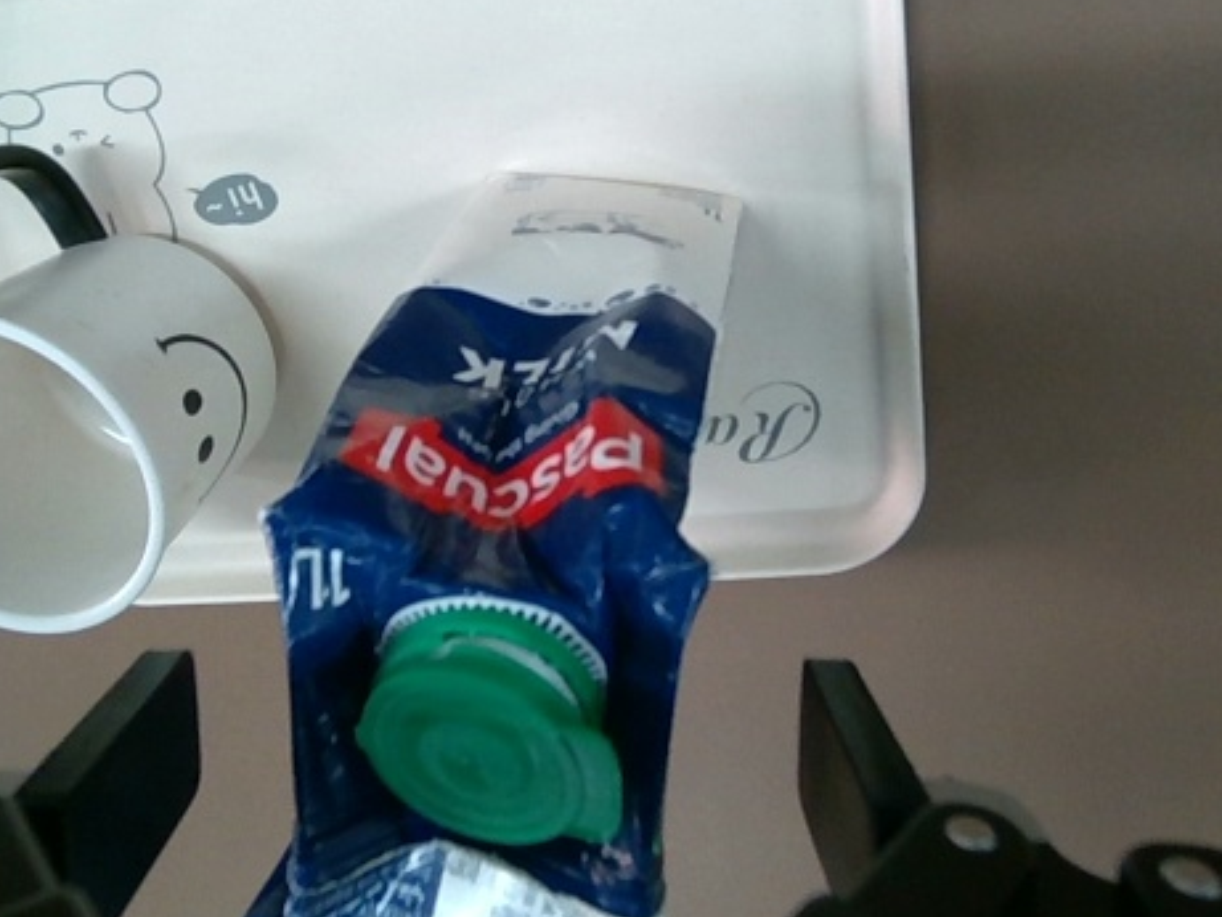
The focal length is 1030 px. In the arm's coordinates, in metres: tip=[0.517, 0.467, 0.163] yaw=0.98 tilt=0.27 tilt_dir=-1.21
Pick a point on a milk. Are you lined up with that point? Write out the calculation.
Milk: at (491, 547)
Going straight down, the gripper lands at: (509, 684)
Offset right in the image ≈ 0.001 m
Offset up in the image ≈ 0.034 m
Image right, in the arm's axes = (cos(yaw), sin(yaw)) = (cos(0.98), sin(0.98)) = (0.557, 0.830)
Image up, in the arm's axes = (-sin(yaw), cos(yaw)) = (-0.830, 0.557)
Move = offset right * image right + offset up * image up = 0.001 * (0.557, 0.830) + 0.034 * (-0.830, 0.557) = (-0.028, 0.020) m
Target = tip + move = (0.517, 0.467) + (-0.028, 0.020) = (0.489, 0.487) m
Length of the move = sqrt((-0.028)^2 + 0.020^2) = 0.034 m
Lined up (within 0.02 m)? 0.034 >= 0.02, so no
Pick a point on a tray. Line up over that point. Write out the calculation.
Tray: at (518, 19)
Going straight down, the gripper lands at: (509, 684)
Offset right in the image ≈ -0.028 m
Offset up in the image ≈ 0.094 m
Image right, in the arm's axes = (cos(yaw), sin(yaw)) = (cos(0.98), sin(0.98)) = (0.557, 0.830)
Image up, in the arm's axes = (-sin(yaw), cos(yaw)) = (-0.830, 0.557)
Move = offset right * image right + offset up * image up = -0.028 * (0.557, 0.830) + 0.094 * (-0.830, 0.557) = (-0.094, 0.029) m
Target = tip + move = (0.517, 0.467) + (-0.094, 0.029) = (0.423, 0.496) m
Length of the move = sqrt((-0.094)^2 + 0.029^2) = 0.098 m
Lined up before the move (within 0.02 m)? 0.098 >= 0.02, so no
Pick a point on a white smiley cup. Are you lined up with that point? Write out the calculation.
White smiley cup: at (54, 428)
Going straight down, the gripper lands at: (509, 684)
Offset right in the image ≈ -0.184 m
Offset up in the image ≈ -0.034 m (measured parallel to the ground, though from here the point appears above the landing spot)
Image right, in the arm's axes = (cos(yaw), sin(yaw)) = (cos(0.98), sin(0.98)) = (0.557, 0.830)
Image up, in the arm's axes = (-sin(yaw), cos(yaw)) = (-0.830, 0.557)
Move = offset right * image right + offset up * image up = -0.184 * (0.557, 0.830) + (-0.034) * (-0.830, 0.557) = (-0.074, -0.172) m
Target = tip + move = (0.517, 0.467) + (-0.074, -0.172) = (0.443, 0.295) m
Length of the move = sqrt((-0.074)^2 + (-0.172)^2) = 0.187 m
Lined up (within 0.02 m)? 0.187 >= 0.02, so no
